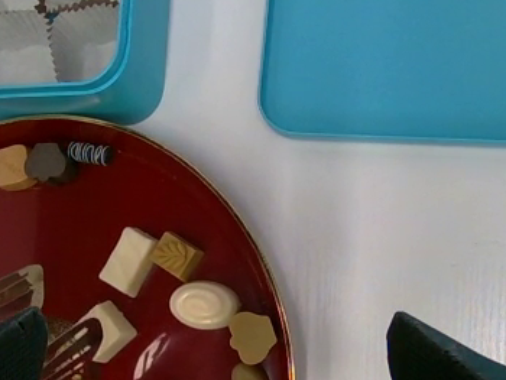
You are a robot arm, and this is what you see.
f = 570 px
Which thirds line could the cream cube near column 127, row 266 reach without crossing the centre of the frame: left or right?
left

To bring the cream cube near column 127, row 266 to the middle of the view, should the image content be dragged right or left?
right

